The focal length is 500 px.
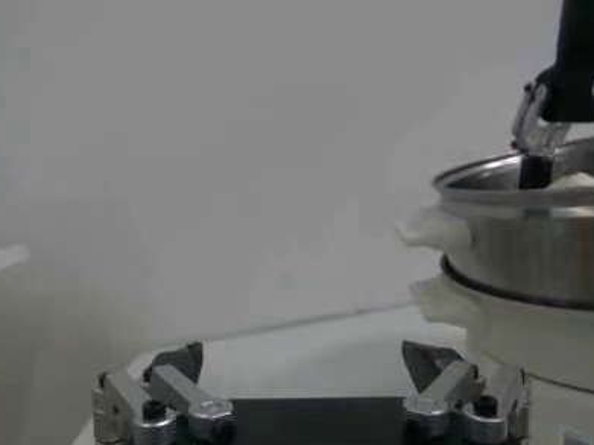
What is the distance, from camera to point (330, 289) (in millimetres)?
764

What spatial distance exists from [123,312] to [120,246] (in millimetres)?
104

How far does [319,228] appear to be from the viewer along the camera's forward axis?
0.749 m

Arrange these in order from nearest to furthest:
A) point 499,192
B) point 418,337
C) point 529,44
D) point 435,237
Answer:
point 499,192 → point 435,237 → point 418,337 → point 529,44

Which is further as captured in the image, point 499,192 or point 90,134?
point 90,134

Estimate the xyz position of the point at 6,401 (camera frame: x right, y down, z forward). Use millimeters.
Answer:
(-473, 291, 782)

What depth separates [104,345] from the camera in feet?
2.531

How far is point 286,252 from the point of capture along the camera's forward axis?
2.474 feet

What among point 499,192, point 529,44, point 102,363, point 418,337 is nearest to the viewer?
point 499,192

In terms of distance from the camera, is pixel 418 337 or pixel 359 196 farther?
pixel 359 196

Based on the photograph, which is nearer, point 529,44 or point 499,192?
point 499,192

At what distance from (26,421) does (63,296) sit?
0.742ft

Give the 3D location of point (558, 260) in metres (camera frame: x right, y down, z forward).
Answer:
(0.155, 0.023, 0.300)

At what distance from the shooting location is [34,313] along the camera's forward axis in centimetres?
76.1

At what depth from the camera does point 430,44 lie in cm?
71.1

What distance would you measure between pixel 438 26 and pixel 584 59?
0.385 metres

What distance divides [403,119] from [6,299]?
2.178 ft

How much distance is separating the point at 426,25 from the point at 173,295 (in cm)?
53.8

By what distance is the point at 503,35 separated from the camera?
70.9 centimetres

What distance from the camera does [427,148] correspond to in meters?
0.733

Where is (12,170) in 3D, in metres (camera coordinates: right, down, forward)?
(-0.425, -0.077, 0.728)

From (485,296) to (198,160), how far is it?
49.3cm

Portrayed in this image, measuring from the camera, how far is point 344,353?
2.098ft
